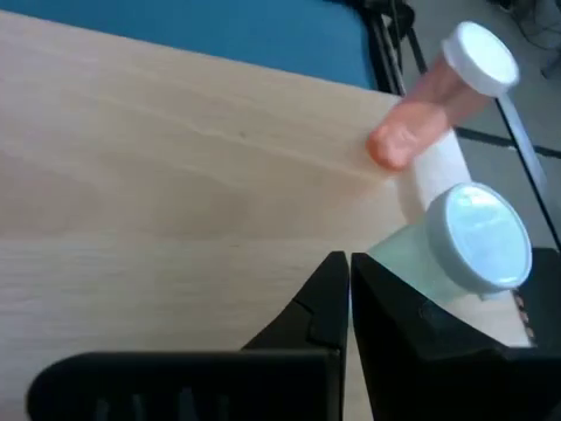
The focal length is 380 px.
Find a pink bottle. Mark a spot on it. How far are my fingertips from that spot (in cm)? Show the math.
Where the fingertips would meet: at (358, 273), depth ≈ 10.9 cm
Pink bottle: at (471, 75), depth ≈ 12.5 cm
Forward = object depth − fingertip depth = 12.5 − 10.9 = 1.6 cm
Right of the fingertips ≈ 3.9 cm
Down from the fingertips ≈ -6.2 cm
Distance = √(forward² + right² + down²) = √(1.6² + 3.9² + (-6.2)²) = 7.5 cm
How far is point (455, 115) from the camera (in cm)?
14.1
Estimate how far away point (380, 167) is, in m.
0.17
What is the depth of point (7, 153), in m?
0.11
